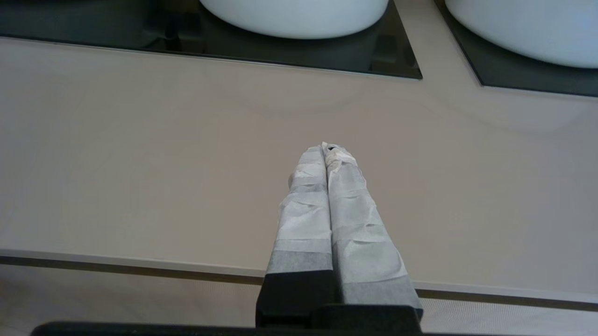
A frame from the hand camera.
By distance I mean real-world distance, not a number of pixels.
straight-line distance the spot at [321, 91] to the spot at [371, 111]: 2.8 inches.
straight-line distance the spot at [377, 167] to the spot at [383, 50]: 9.4 inches.
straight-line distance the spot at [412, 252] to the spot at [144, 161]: 10.7 inches.
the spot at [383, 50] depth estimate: 18.2 inches.
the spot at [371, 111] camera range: 14.7 inches.
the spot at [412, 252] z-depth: 10.2 inches.
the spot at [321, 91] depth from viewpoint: 15.4 inches.
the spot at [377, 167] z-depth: 12.5 inches.
